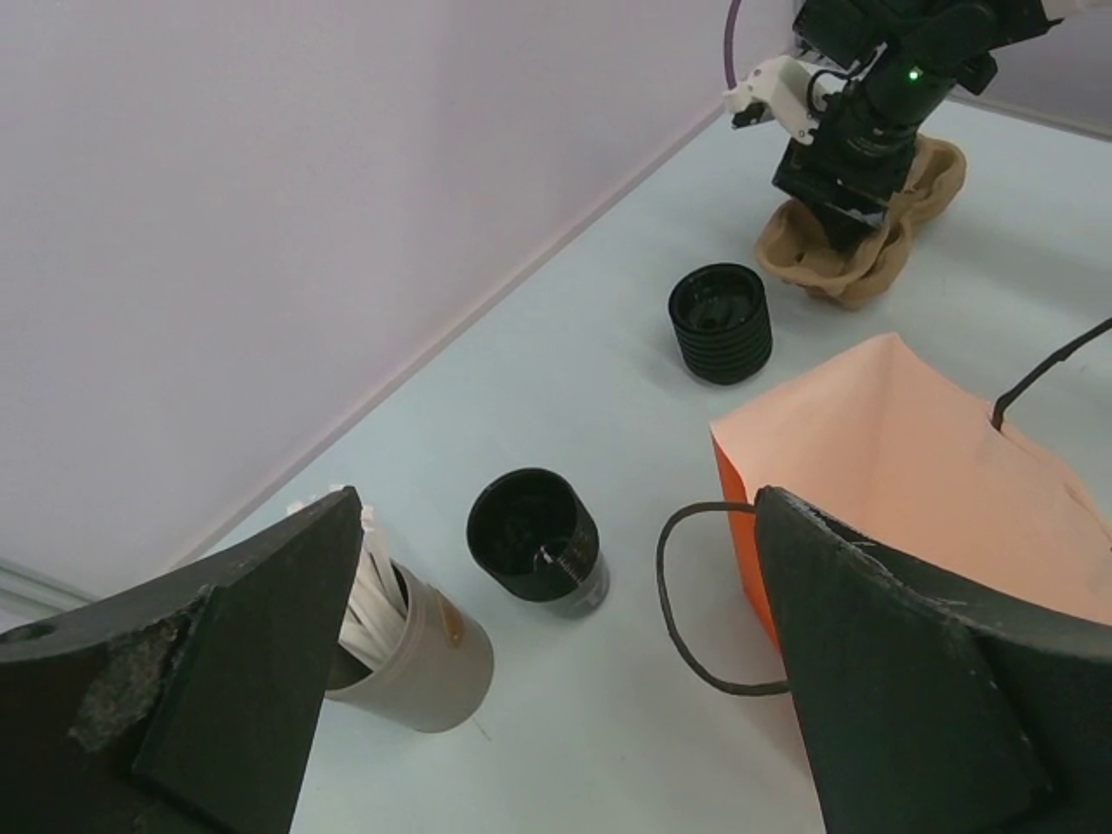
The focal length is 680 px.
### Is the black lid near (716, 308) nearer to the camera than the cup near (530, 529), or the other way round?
The cup

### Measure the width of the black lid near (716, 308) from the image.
About 85 millimeters

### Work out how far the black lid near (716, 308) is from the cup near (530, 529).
About 280 millimeters

